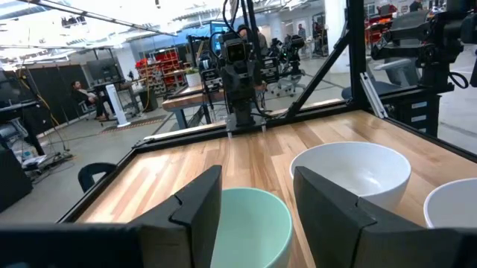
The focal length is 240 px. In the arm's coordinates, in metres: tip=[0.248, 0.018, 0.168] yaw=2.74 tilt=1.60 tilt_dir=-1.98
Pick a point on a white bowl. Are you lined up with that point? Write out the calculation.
White bowl: at (363, 166)
Where the gripper would land if lowered vertically: below the picture
Error right in the picture: about 0.153 m
Error up in the picture: about 0.241 m
Picture right, in the arm's axes = (cos(yaw), sin(yaw)) = (cos(2.74), sin(2.74)) = (-0.920, 0.391)
Picture up, in the arm's axes = (-sin(yaw), cos(yaw)) = (-0.391, -0.920)
Move = error right * picture right + error up * picture up = 0.153 * (-0.920, 0.391) + 0.241 * (-0.391, -0.920) = (-0.235, -0.162) m
Target = tip + move = (0.248, 0.018) + (-0.235, -0.162) = (0.013, -0.144) m
Length of the move = sqrt((-0.235)^2 + (-0.162)^2) = 0.285 m
Lined up (within 0.02 m)? 0.285 >= 0.02, so no
